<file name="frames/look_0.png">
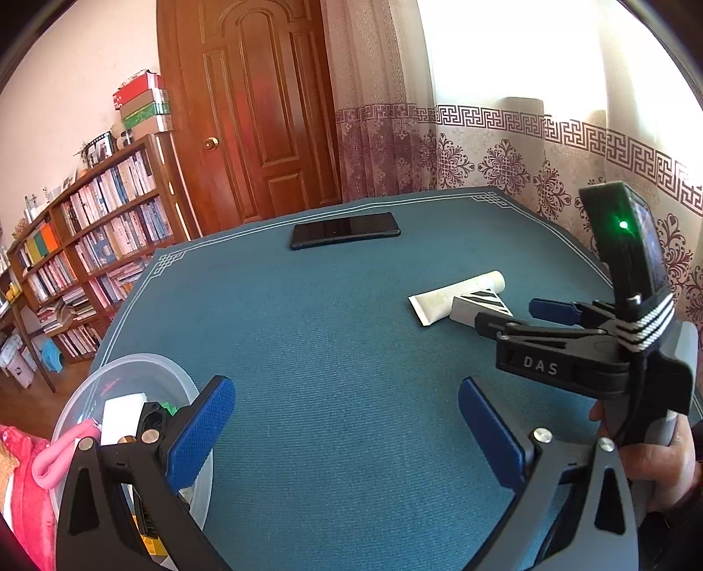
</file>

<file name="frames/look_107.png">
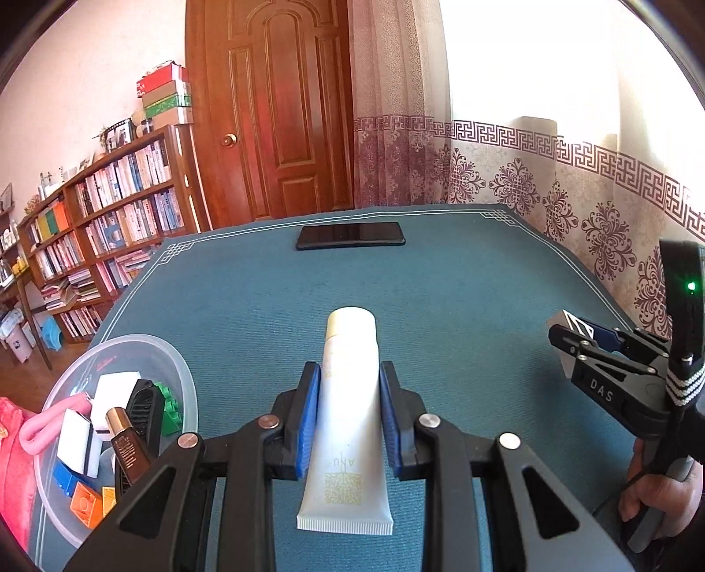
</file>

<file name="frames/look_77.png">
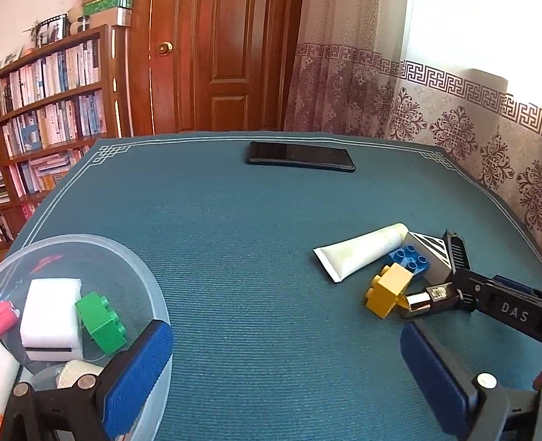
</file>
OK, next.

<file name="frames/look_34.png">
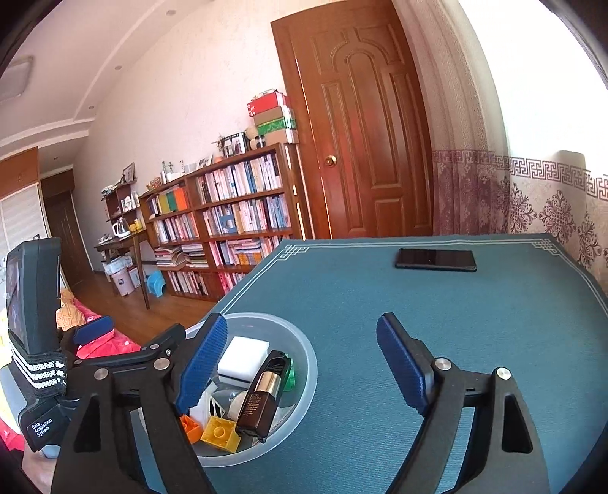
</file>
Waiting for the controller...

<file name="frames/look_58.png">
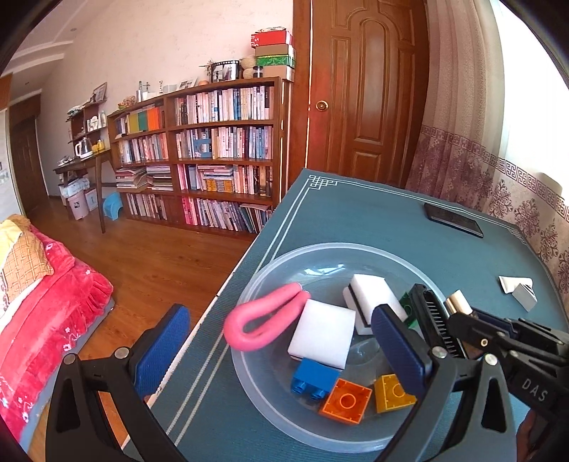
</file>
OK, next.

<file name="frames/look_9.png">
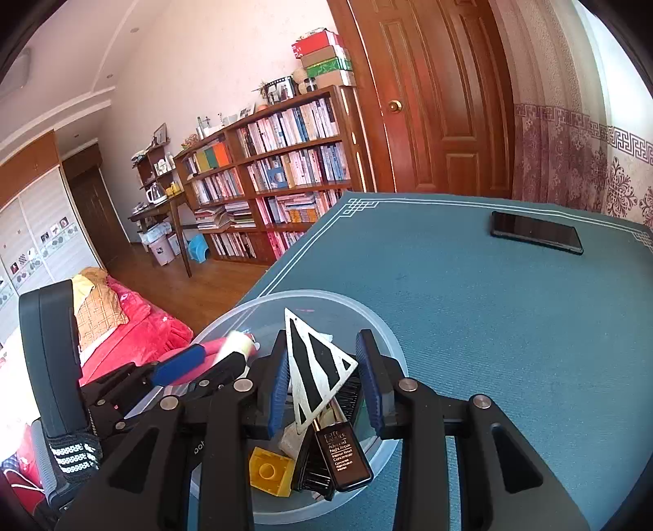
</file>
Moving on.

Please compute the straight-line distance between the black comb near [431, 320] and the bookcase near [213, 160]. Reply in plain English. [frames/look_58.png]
Between the black comb near [431, 320] and the bookcase near [213, 160], the distance is 57.0 inches.
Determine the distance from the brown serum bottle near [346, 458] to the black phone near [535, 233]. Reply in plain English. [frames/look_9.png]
The segment joining the brown serum bottle near [346, 458] and the black phone near [535, 233] has a length of 14.9 inches.
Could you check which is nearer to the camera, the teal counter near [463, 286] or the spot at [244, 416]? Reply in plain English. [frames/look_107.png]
Looking at the teal counter near [463, 286] and the spot at [244, 416], what sits nearer the lens is the spot at [244, 416].
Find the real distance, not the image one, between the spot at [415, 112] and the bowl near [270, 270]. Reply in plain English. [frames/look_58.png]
The bowl near [270, 270] lies at a distance from the spot at [415, 112] of about 54.6 inches.
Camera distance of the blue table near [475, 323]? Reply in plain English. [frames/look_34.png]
Seen from the camera, the blue table near [475, 323] lies at a depth of 9.4 inches.
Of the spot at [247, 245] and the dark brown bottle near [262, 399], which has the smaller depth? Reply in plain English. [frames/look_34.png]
Checking the spot at [247, 245] against the dark brown bottle near [262, 399], the one with less depth is the dark brown bottle near [262, 399].
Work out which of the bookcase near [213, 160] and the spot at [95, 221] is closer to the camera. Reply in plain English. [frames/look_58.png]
In the comparison between the bookcase near [213, 160] and the spot at [95, 221], the closer to the camera is the bookcase near [213, 160].
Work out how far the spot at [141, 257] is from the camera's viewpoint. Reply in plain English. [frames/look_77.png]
Measured from the camera, the spot at [141, 257] is 9.4 inches away.
